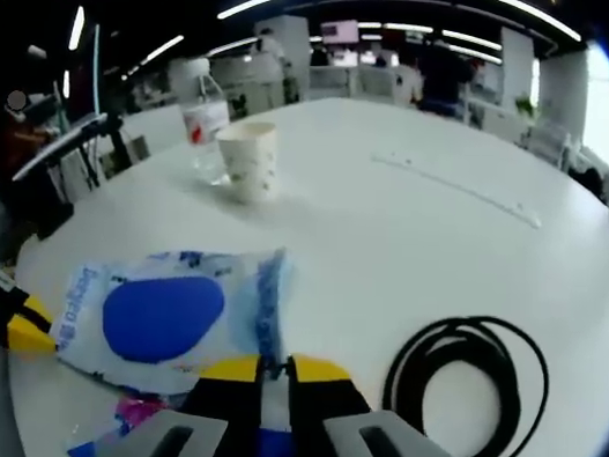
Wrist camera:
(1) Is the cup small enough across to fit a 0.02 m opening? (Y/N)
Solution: N
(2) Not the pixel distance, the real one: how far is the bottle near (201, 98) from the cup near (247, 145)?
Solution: Around 0.104 m
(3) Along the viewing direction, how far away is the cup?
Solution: Around 0.223 m
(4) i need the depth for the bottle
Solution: Around 0.250 m
